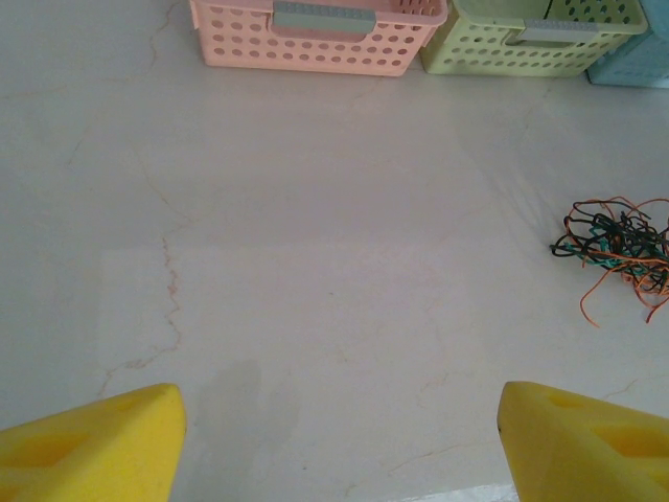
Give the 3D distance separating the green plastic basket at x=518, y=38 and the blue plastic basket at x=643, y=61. 17 cm.
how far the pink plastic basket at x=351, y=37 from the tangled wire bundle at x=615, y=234 30 cm.
